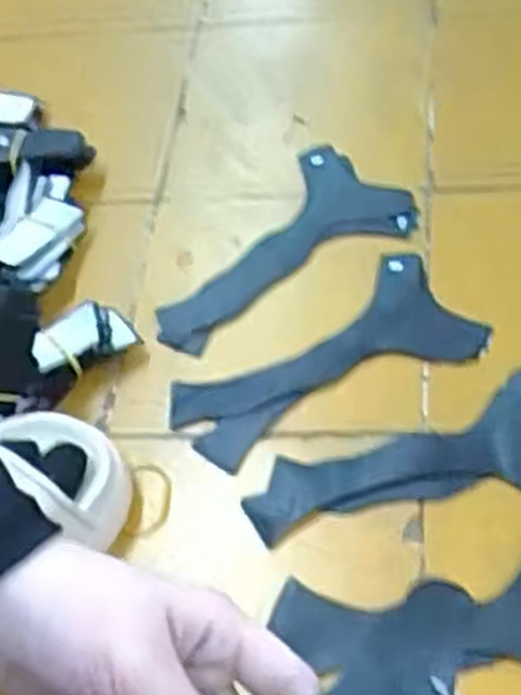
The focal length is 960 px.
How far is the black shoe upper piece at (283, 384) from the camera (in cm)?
61.2
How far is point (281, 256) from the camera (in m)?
0.658
